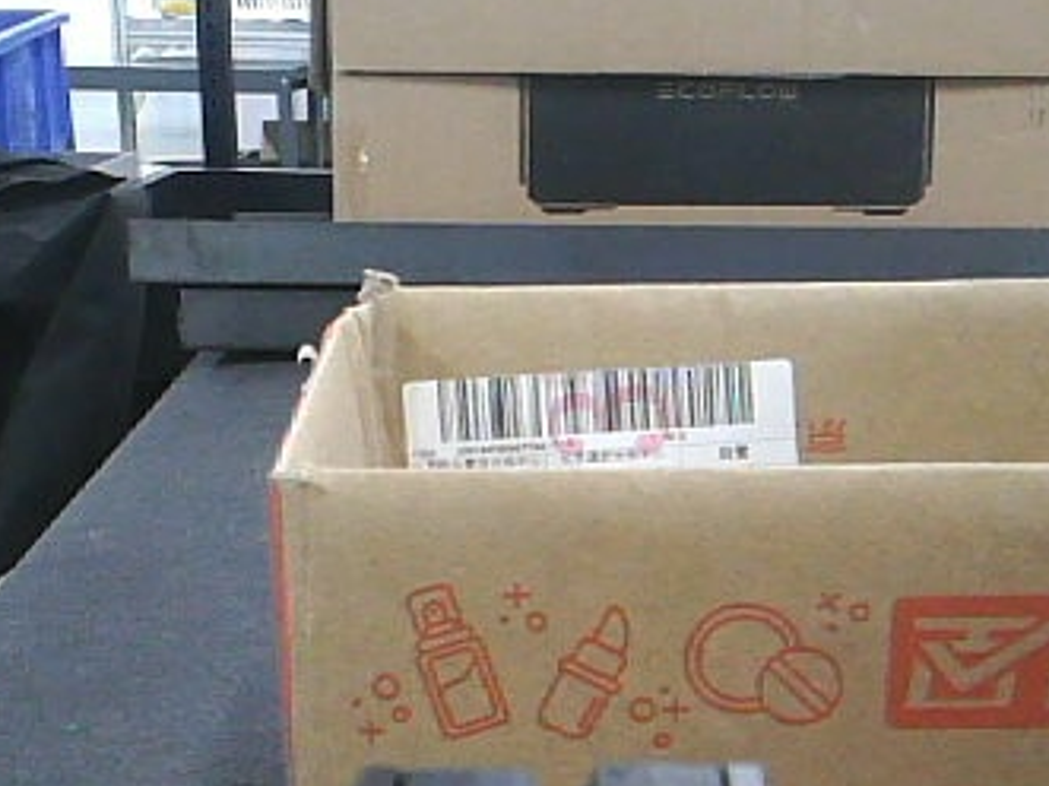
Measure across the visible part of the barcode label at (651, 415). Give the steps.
Real span ≈ 9.7 cm
Edge pixels: (404, 415), (797, 415)
Span in pixels = 797 − 404 = 393 px
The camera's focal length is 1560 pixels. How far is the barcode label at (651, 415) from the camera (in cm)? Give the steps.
Distance from the camera = focal length × real span ÷ span in pixels = 1560 × 9.7 ÷ 393 = 38.5 cm
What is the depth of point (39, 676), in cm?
53.0
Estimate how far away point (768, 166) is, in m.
0.927
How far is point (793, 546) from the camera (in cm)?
24.0
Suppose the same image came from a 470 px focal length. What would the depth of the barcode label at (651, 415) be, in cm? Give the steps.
Distance from the camera = focal length × real span ÷ span in pixels = 470 × 9.7 ÷ 393 = 11.6 cm
